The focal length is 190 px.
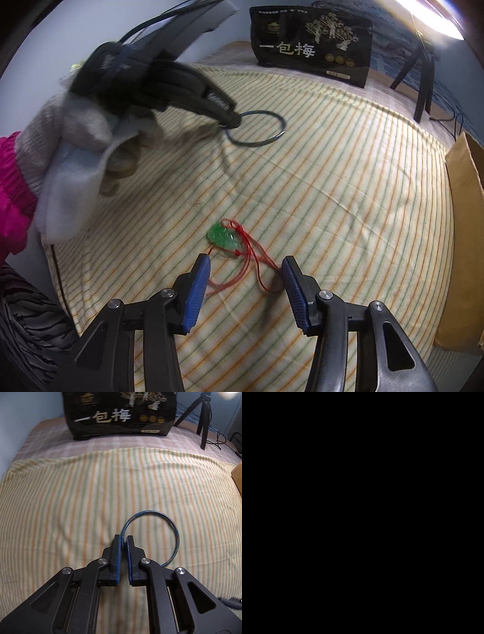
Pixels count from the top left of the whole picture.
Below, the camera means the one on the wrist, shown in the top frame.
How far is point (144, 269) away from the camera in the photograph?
13.7 centimetres

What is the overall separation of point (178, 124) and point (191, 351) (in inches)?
9.99

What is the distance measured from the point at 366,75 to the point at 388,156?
8.23 inches

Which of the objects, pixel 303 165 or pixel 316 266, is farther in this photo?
pixel 303 165

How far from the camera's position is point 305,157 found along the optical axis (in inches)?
6.60

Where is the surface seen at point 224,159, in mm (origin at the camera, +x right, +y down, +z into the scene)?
(-19, -50, 179)

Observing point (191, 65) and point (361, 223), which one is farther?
point (191, 65)

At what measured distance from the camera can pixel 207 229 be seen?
0.485 ft

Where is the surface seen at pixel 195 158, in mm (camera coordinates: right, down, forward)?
(-50, -54, 186)

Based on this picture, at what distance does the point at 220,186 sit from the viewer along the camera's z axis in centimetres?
16.5

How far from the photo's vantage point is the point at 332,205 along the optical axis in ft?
0.46

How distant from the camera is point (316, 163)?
0.16 m

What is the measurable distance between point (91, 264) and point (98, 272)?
1.8 centimetres

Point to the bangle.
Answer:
(272, 139)

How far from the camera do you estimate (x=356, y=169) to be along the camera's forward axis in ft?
0.50

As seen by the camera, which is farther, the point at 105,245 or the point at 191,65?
the point at 191,65

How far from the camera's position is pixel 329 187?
148 millimetres

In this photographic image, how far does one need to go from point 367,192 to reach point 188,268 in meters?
0.16

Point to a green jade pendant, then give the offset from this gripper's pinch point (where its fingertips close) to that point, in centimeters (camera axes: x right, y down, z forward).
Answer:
[224,236], offset (-1.6, -1.6, 1.3)

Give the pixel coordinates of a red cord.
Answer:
[257, 262]
